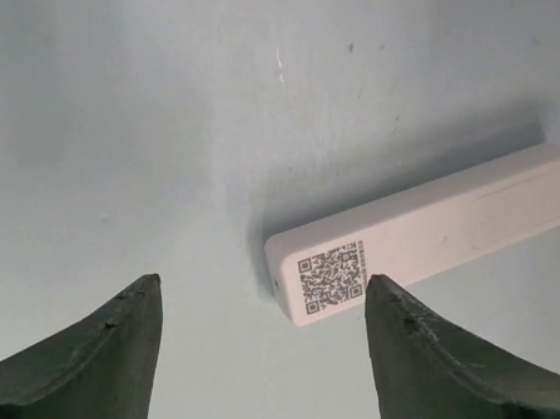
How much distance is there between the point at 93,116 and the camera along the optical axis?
186 mm

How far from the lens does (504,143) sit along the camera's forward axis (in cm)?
25.5

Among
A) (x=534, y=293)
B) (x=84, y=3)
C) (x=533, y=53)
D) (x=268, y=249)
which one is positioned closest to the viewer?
(x=84, y=3)

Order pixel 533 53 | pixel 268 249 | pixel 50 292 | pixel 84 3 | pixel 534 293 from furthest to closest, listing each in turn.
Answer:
pixel 534 293, pixel 533 53, pixel 268 249, pixel 50 292, pixel 84 3

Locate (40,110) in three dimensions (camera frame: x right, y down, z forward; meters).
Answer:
(-0.080, -0.033, 0.179)

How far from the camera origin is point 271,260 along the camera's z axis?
218 mm

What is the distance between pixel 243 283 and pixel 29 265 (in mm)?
84

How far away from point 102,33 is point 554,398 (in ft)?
0.548

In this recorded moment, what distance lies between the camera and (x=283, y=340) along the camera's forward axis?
0.805 feet

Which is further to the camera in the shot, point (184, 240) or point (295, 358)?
point (295, 358)

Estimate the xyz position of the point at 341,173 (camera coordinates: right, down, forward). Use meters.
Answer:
(0.026, -0.015, 0.228)

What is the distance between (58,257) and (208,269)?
0.190ft

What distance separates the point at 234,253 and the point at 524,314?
0.176 meters

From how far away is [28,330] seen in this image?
0.201 m

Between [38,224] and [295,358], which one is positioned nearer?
[38,224]

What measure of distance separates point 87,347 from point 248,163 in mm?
127

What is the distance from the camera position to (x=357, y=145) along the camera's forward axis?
0.743ft

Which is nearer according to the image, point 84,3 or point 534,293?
point 84,3

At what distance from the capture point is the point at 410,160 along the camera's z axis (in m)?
0.239

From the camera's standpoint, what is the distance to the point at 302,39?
8.03 inches

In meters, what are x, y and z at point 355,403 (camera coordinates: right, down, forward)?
(0.038, 0.100, 0.274)

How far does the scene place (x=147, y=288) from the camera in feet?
0.440

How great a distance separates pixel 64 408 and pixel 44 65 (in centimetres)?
13.4
